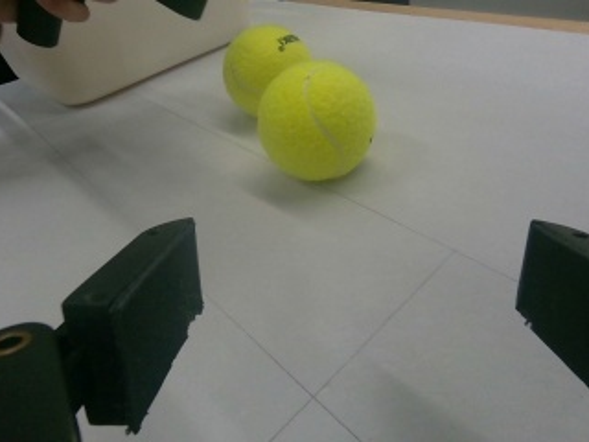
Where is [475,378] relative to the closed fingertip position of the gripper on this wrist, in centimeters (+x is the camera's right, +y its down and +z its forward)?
(4.8, 5.0, 2.7)

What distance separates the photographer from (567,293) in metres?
0.080

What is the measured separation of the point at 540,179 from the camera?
210mm

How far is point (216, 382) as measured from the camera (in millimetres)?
157

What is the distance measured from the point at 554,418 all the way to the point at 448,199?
4.55 inches

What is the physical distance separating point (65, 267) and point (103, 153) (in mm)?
121

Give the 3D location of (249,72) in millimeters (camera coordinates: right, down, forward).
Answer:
(-30, -101, 274)

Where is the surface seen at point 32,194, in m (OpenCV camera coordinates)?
(-0.180, -0.018, 0.287)

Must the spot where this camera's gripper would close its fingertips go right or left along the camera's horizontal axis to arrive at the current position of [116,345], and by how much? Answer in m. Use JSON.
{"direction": "left", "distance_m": 0.045}

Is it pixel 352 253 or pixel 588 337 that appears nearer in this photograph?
pixel 588 337

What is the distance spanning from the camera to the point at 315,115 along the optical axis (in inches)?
7.83

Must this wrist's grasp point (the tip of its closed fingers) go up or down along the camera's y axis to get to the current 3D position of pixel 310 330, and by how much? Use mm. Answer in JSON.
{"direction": "down", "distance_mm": 39}

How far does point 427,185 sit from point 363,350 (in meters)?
0.110

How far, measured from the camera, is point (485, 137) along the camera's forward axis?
0.248 metres

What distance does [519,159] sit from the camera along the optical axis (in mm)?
226

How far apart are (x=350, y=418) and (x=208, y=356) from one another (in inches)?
2.48

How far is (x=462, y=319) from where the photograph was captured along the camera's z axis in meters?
0.157

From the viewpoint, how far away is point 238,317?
0.584 ft

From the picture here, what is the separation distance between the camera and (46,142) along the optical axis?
34.5 cm

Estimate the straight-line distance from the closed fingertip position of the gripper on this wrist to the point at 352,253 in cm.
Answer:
8.4

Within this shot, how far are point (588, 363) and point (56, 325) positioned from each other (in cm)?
20.6

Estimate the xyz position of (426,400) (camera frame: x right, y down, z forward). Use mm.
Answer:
(46, 63, 136)

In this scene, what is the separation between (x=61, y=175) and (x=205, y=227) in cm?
14.3

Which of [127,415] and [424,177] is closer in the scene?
[127,415]

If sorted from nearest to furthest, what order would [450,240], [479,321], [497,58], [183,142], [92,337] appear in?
[92,337]
[479,321]
[450,240]
[183,142]
[497,58]

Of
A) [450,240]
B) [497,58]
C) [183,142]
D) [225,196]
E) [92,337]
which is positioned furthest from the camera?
[497,58]

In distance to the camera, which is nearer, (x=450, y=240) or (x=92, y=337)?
(x=92, y=337)
